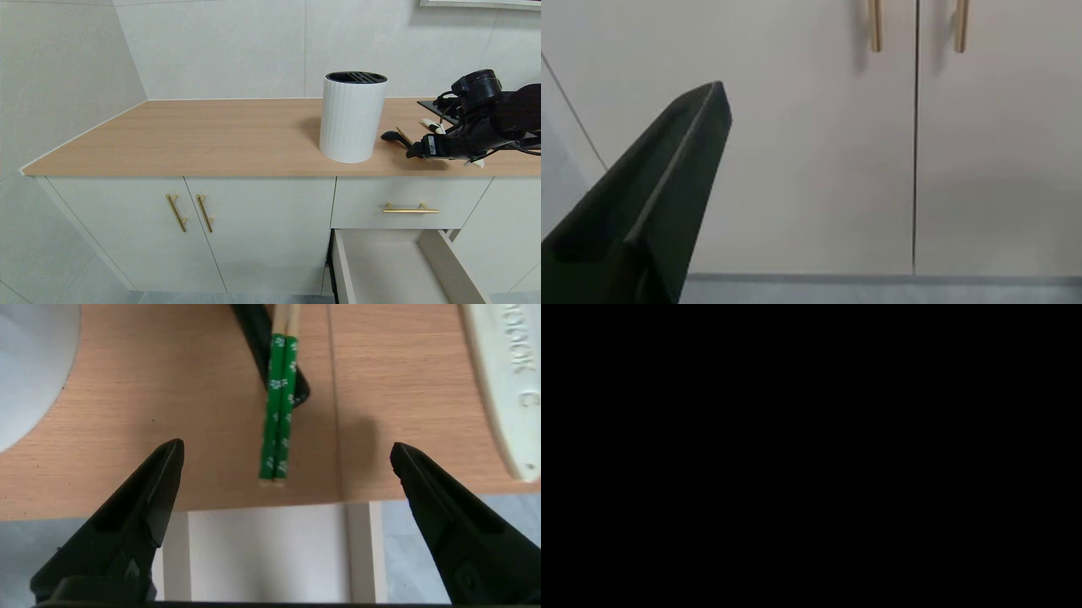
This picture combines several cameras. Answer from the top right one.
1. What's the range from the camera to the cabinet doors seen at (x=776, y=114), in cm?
Around 59.5 cm.
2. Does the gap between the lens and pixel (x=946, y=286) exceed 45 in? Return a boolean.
False
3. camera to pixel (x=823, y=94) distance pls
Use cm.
Around 56.6 cm.
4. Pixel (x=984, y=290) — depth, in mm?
Around 889 mm.
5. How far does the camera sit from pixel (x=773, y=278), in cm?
Around 95.2 cm.
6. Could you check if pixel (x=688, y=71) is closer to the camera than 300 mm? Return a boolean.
False
